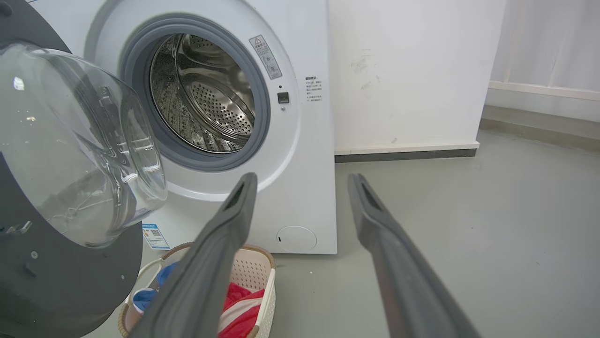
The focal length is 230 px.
Question: Estimate, in the real 3D scene, the distance from the steel drum @ [206, 103] to point [524, 173].
[a] 93.7 cm [b] 266.2 cm [c] 132.7 cm [d] 188.0 cm
Answer: c

Question: How far off is point [524, 173] from whoever took this picture?
[a] 93.2 cm [b] 201.5 cm
Answer: a

Question: Okay, how far behind point [513, 215] does point [510, 133] sit?
[a] 23.9 cm [b] 11.5 cm [c] 104.4 cm [d] 50.0 cm
Answer: d

Question: Which is nearest the camera out of point [460, 28] and point [333, 146]?
[a] point [460, 28] [b] point [333, 146]
Answer: b

